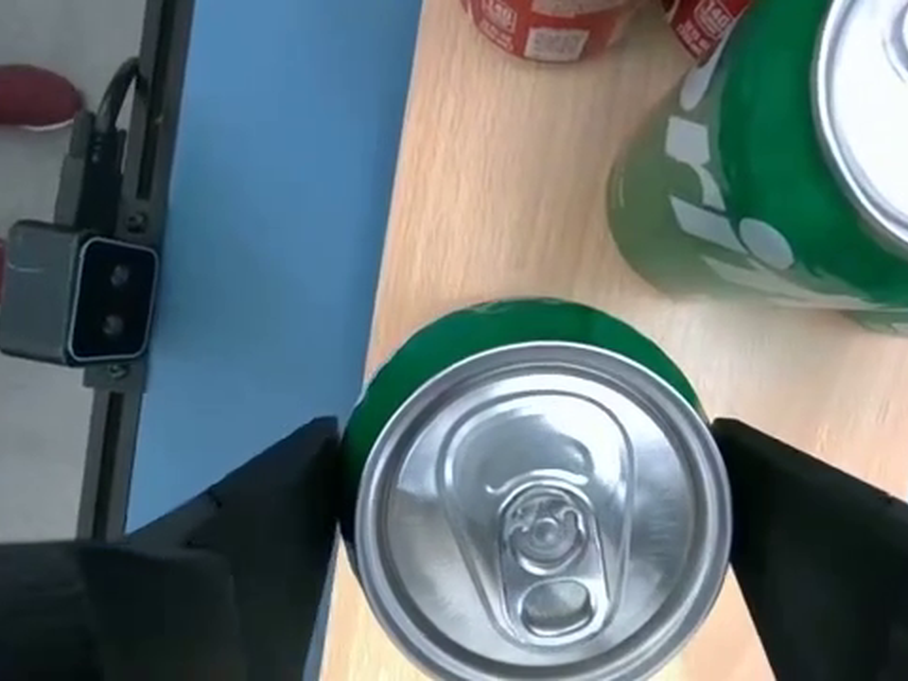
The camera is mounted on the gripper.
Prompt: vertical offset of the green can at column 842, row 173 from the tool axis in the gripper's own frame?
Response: up 4.8 centimetres

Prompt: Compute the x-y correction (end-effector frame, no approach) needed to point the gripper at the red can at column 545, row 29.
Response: right 0.8 centimetres and up 7.7 centimetres

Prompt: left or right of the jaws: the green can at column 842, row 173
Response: right

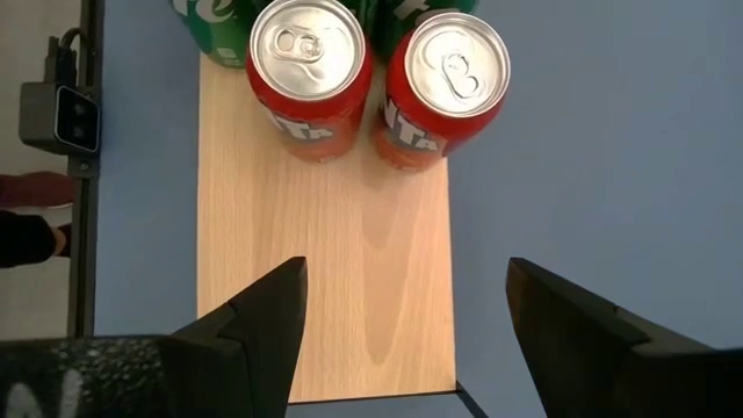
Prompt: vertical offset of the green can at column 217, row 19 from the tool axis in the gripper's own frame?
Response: up 8.4 centimetres

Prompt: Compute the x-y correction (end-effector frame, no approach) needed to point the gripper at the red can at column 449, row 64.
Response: right 2.4 centimetres and up 5.8 centimetres

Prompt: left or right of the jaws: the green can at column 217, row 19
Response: left

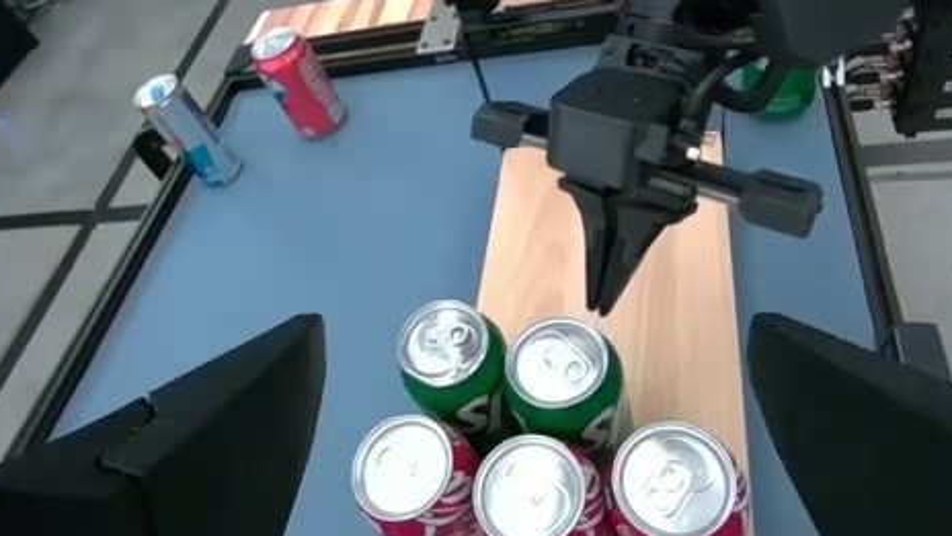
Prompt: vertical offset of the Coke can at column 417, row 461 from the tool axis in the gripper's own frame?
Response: down 16.9 centimetres

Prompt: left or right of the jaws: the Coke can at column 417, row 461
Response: left

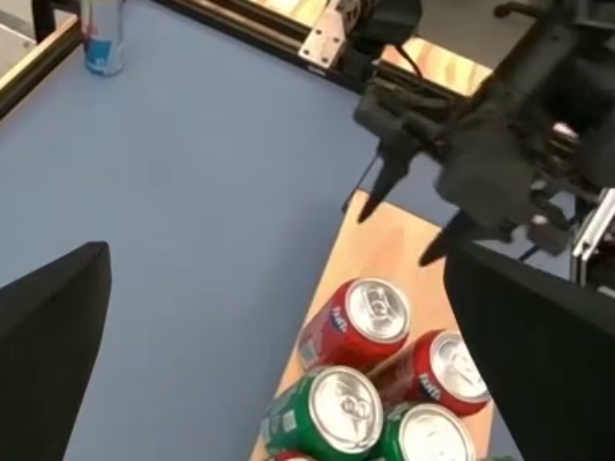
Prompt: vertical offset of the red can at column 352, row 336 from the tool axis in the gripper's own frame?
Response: down 19.4 centimetres

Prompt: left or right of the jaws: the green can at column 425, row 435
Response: right

